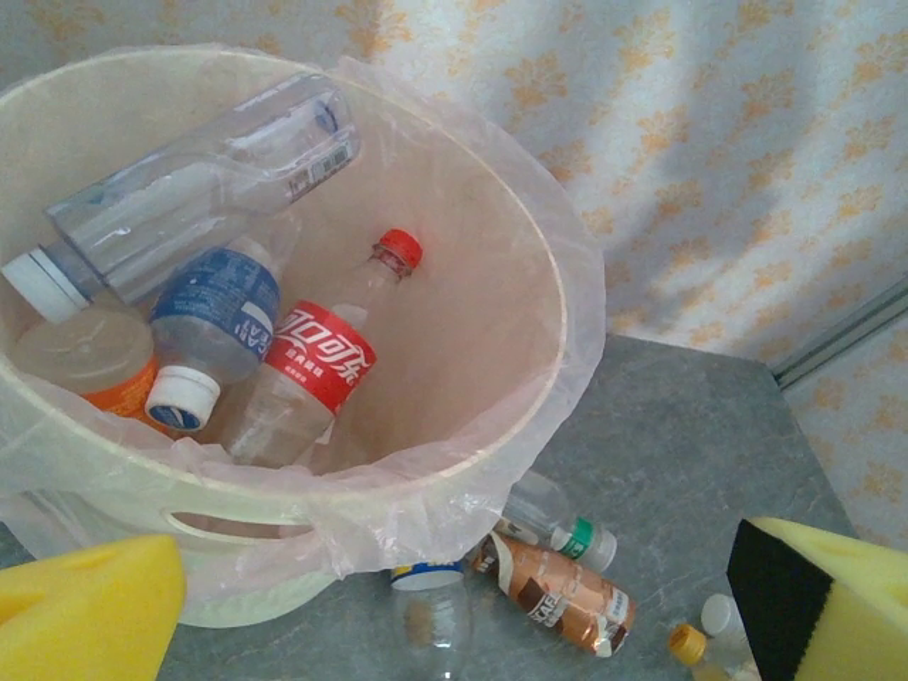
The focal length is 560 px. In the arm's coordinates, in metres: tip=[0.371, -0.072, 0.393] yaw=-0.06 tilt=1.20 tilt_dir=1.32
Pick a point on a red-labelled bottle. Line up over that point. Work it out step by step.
Red-labelled bottle: pixel (321, 361)
Where the gripper would land: below the picture
Offset right in the picture ≈ -0.005 m
Offset up in the picture ≈ 0.165 m
Picture right, in the arm's axes = (cos(yaw), sin(yaw)) = (cos(-0.06), sin(-0.06)) = (0.998, -0.060)
Picture up, in the arm's axes = (-sin(yaw), cos(yaw)) = (0.060, 0.998)
Move = offset right · picture right + offset up · picture up = -0.005 · (0.998, -0.060) + 0.165 · (0.060, 0.998) = (0.005, 0.165) m
New position = tip + move = (0.371, -0.072) + (0.005, 0.165) = (0.376, 0.093) m
Length of the move = √(0.005² + 0.165²) = 0.165 m
Lined up already (within 0.02 m)? 0.165 ≥ 0.02, so no
